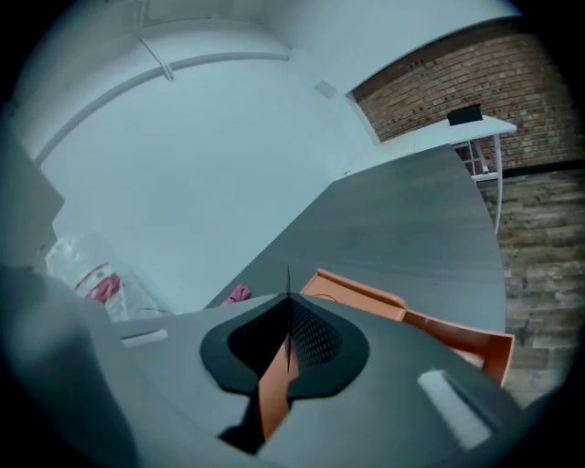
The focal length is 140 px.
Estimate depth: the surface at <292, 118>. 0.833 meters
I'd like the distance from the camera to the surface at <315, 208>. 0.730 meters
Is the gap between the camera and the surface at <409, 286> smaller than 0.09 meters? no
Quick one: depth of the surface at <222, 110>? 0.589 meters
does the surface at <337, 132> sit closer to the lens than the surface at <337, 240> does no
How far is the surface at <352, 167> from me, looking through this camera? 0.960 meters
